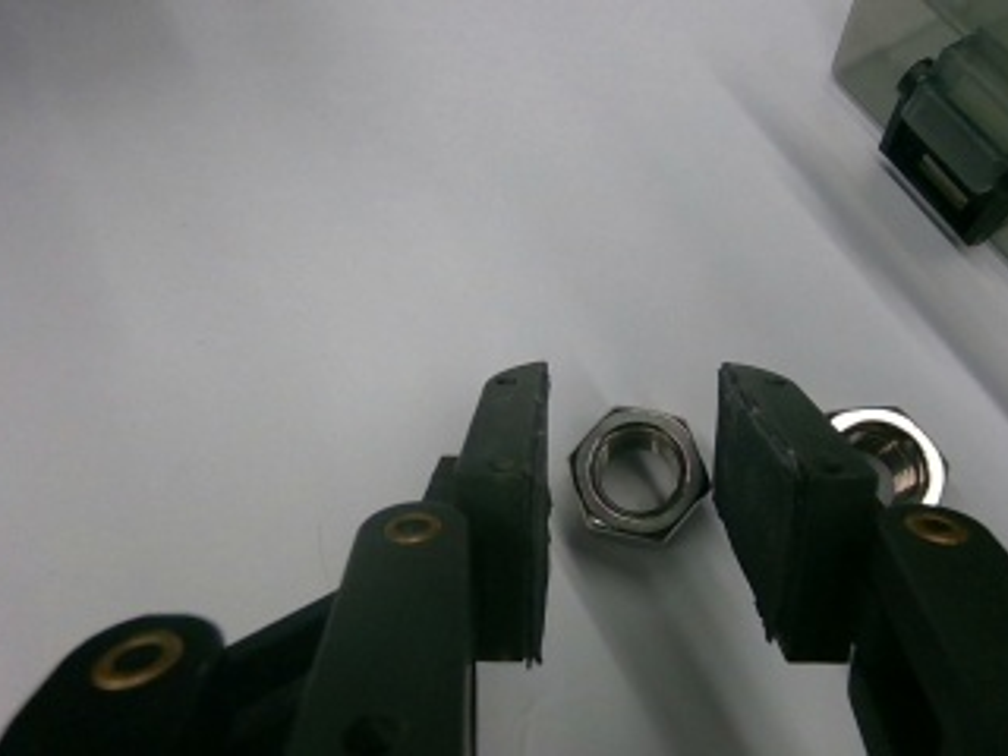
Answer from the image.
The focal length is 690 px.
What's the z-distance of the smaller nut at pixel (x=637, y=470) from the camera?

12.2 centimeters or so.

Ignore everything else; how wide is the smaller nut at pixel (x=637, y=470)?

Something like 1.8 centimeters.

